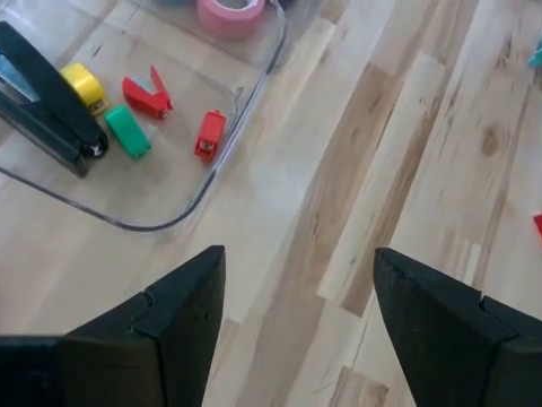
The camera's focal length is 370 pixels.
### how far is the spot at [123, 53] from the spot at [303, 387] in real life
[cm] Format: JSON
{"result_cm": 31}

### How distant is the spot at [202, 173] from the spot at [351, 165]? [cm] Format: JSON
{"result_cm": 14}

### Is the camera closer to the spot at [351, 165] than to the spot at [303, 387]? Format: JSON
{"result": false}

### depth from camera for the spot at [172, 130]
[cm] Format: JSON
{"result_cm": 31}

